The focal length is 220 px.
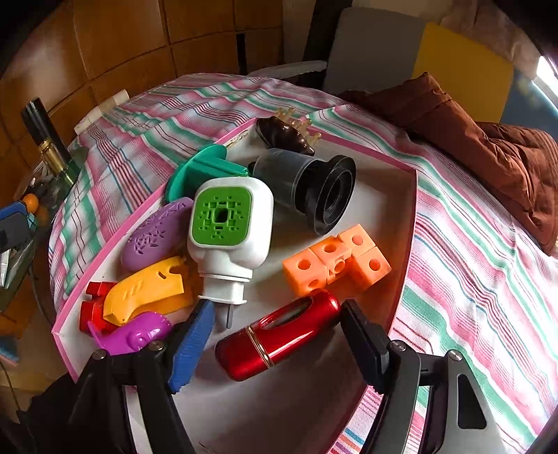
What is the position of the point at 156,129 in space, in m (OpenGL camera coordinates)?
(-0.203, 0.193, -0.281)

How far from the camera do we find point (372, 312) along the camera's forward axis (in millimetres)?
123

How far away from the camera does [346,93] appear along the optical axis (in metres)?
0.340

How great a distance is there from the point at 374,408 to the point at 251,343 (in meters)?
0.087

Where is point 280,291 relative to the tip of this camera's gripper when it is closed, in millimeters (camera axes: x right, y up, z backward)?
(1, 6, -8)

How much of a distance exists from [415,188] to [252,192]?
0.457ft

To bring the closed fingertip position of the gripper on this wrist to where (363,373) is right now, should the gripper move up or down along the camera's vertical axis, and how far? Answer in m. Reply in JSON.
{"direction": "down", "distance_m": 0.020}

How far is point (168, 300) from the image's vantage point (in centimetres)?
12.0

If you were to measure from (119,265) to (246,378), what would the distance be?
13.3 centimetres

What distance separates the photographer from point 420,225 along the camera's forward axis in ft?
0.541

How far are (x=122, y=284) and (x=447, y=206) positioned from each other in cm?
31.0

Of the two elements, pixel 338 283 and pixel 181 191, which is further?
pixel 181 191

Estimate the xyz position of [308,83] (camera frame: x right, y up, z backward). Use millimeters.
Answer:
(140, 726, -769)

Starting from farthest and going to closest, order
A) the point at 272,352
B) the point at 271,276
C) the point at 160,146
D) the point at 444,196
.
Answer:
the point at 160,146 > the point at 444,196 > the point at 271,276 > the point at 272,352

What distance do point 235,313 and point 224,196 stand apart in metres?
0.072

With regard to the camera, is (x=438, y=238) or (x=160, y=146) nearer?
(x=438, y=238)

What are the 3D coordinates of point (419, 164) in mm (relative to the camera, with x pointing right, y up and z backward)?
(179, 100, -214)

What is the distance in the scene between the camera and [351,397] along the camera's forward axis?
0.081 m

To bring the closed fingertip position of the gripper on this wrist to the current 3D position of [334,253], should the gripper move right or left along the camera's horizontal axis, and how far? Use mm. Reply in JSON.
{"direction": "right", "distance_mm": 33}

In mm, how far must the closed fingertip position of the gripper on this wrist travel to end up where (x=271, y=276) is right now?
21

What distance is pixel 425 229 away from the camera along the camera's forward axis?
0.532 feet

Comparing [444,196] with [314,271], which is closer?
[314,271]

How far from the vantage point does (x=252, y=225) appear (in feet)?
0.357

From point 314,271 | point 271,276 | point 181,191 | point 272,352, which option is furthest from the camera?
point 181,191

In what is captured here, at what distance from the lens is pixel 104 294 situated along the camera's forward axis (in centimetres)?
10.7

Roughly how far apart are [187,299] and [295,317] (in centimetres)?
7.1

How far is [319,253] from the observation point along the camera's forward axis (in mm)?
129
